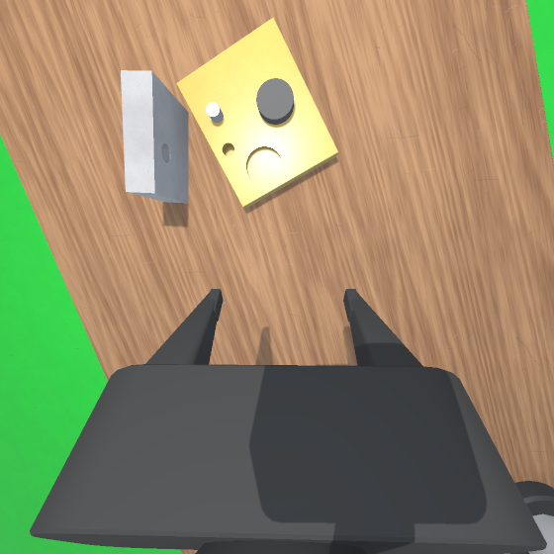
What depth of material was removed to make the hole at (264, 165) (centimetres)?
0.6
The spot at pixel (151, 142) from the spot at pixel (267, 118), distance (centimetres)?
10.3
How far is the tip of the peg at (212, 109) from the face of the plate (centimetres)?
1.3
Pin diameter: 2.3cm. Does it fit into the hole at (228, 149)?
no
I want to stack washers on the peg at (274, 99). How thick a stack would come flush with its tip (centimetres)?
1.1
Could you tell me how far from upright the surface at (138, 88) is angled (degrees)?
90
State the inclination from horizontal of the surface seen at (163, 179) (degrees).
90
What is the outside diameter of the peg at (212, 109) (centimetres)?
1.2
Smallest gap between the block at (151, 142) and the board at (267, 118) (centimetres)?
0.5
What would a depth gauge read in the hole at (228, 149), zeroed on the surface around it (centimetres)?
1.2
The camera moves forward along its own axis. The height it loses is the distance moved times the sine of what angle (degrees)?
80
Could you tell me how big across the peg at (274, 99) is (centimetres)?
3.4
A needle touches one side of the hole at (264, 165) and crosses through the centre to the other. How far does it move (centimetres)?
3.6
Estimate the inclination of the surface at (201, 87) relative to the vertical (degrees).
90
